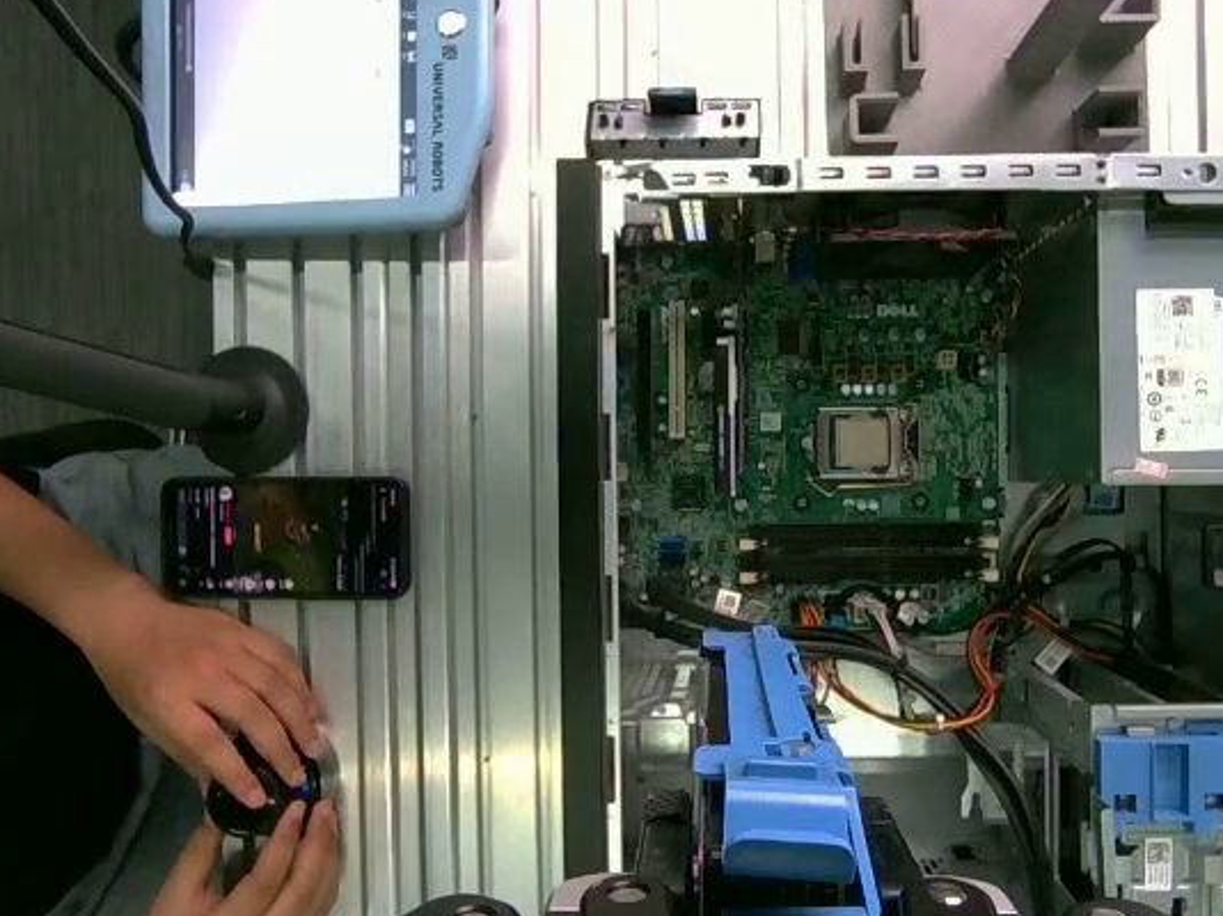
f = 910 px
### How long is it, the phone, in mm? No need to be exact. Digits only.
164

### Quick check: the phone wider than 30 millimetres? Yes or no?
Yes

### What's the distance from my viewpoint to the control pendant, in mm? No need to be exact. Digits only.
566

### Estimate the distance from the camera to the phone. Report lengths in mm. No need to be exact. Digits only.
587

